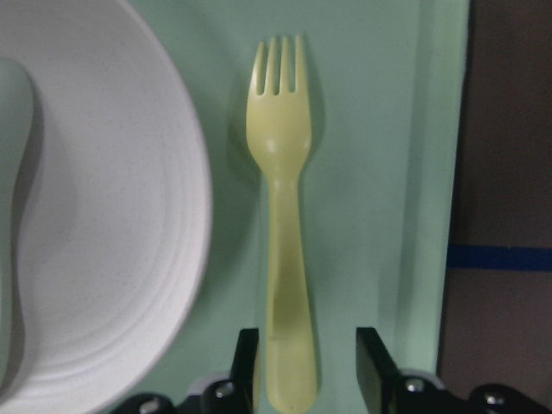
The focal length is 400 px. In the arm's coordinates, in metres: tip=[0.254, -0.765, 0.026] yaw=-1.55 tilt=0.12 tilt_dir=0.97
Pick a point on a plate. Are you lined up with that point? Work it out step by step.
Plate: pixel (112, 226)
Going straight down, the gripper lands at: (308, 344)
Gap right in the image ≈ -0.084 m
Gap up in the image ≈ 0.051 m
Image right, in the arm's axes = (cos(yaw), sin(yaw)) = (cos(-1.55), sin(-1.55)) = (0.021, -1.000)
Image up, in the arm's axes = (-sin(yaw), cos(yaw)) = (1.000, 0.021)
Move = gap right × image right + gap up × image up = -0.084 × (0.021, -1.000) + 0.051 × (1.000, 0.021) = (0.049, 0.085) m
Target = tip + move = (0.254, -0.765) + (0.049, 0.085) = (0.303, -0.680) m
Length of the move = √(0.049² + 0.085²) = 0.098 m
Lined up (within 0.02 m)? 0.098 ≥ 0.02, so no
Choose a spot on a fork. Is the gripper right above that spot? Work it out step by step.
Fork: pixel (279, 133)
Going straight down, the gripper lands at: (308, 344)
Gap right in the image ≈ -0.009 m
Gap up in the image ≈ 0.088 m
Image right, in the arm's axes = (cos(yaw), sin(yaw)) = (cos(-1.55), sin(-1.55)) = (0.021, -1.000)
Image up, in the arm's axes = (-sin(yaw), cos(yaw)) = (1.000, 0.021)
Move = gap right × image right + gap up × image up = -0.009 × (0.021, -1.000) + 0.088 × (1.000, 0.021) = (0.088, 0.011) m
Target = tip + move = (0.254, -0.765) + (0.088, 0.011) = (0.342, -0.754) m
Length of the move = √(0.088² + 0.011²) = 0.089 m
Lined up (within 0.02 m)? 0.089 ≥ 0.02, so no
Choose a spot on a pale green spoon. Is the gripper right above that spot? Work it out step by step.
Pale green spoon: pixel (15, 90)
Going straight down, the gripper lands at: (308, 344)
Gap right in the image ≈ -0.113 m
Gap up in the image ≈ 0.107 m
Image right, in the arm's axes = (cos(yaw), sin(yaw)) = (cos(-1.55), sin(-1.55)) = (0.021, -1.000)
Image up, in the arm's axes = (-sin(yaw), cos(yaw)) = (1.000, 0.021)
Move = gap right × image right + gap up × image up = -0.113 × (0.021, -1.000) + 0.107 × (1.000, 0.021) = (0.105, 0.115) m
Target = tip + move = (0.254, -0.765) + (0.105, 0.115) = (0.359, -0.650) m
Length of the move = √(0.105² + 0.115²) = 0.156 m
Lined up (within 0.02 m)? 0.156 ≥ 0.02, so no
